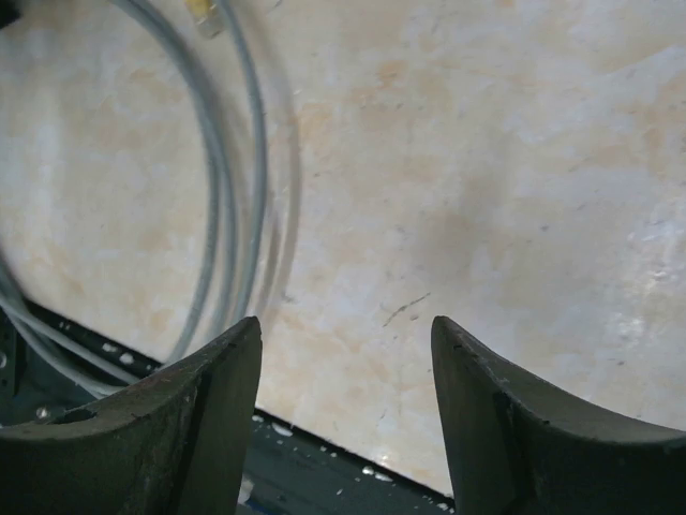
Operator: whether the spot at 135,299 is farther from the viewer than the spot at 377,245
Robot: yes
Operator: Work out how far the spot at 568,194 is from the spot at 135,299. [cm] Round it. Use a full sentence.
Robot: Measured in 3D, the distance from the spot at 568,194 to the spot at 135,299 is 27 cm.
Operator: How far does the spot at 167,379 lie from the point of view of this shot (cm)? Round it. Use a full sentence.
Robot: Relative to the camera, the spot at 167,379 sits at a depth of 9 cm.
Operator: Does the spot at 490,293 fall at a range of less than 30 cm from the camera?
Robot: yes
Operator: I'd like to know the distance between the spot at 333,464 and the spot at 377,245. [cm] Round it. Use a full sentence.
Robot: The straight-line distance between the spot at 333,464 and the spot at 377,245 is 14 cm.
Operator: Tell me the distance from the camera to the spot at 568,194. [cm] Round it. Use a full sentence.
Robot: The spot at 568,194 has a depth from the camera of 21 cm.
